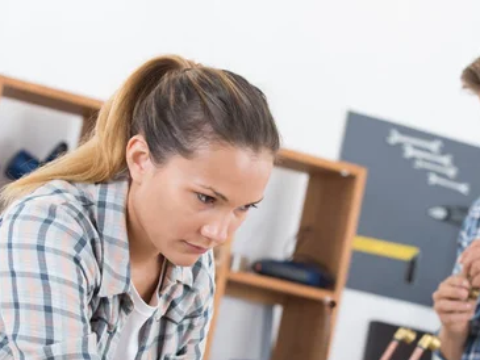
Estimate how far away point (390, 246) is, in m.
4.609
